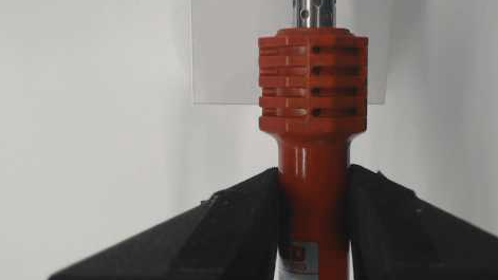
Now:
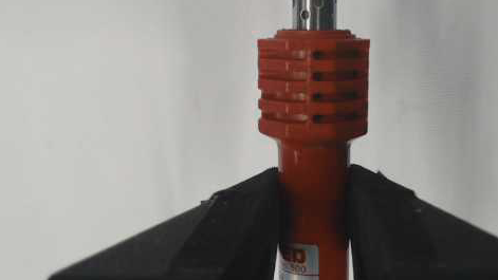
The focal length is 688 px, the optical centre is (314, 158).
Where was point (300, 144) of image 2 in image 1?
moved
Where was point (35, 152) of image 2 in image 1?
out of view
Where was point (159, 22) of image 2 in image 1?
hidden
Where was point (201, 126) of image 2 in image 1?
out of view
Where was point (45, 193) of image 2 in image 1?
out of view
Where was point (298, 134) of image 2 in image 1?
moved
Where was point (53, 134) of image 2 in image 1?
out of view
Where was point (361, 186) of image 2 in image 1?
on the gripper
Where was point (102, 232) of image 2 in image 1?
out of view
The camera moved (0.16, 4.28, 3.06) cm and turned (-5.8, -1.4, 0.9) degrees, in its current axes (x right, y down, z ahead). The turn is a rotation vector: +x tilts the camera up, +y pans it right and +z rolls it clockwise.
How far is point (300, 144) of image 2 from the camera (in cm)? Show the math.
Match in image 1: it moved, so can't triangulate
Depth: about 15.0 cm
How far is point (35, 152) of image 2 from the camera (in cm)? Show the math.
Match in image 1: out of view, so can't triangulate
Depth: about 21.5 cm
